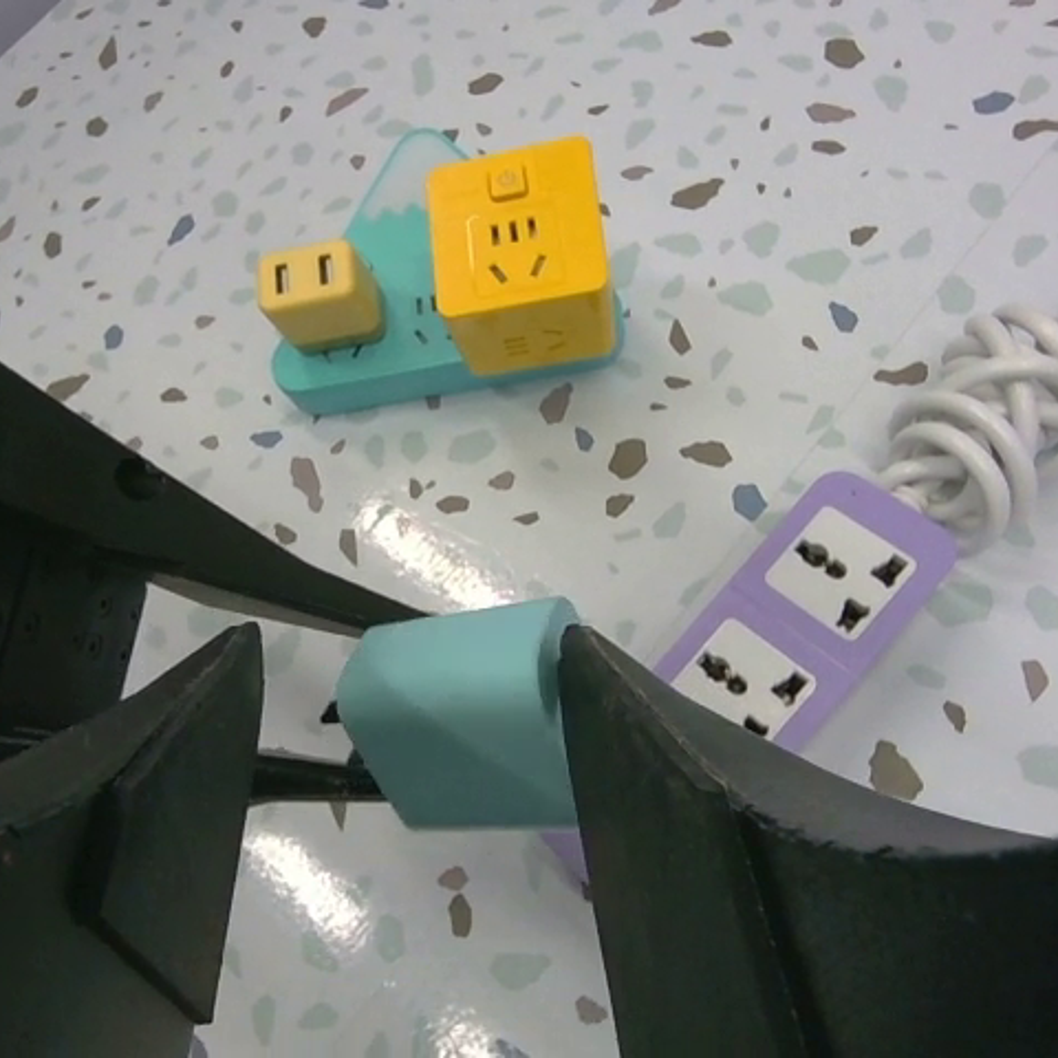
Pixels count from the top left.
(1) Is the yellow cube socket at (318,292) less broad than 30 millimeters?
Solution: nope
(2) Find the purple power strip in the image. Is the yellow cube socket to the right or left of it?
Solution: left
(3) Quick one: is the purple power strip closer to the lens than the teal plug, or farther?
Solution: farther
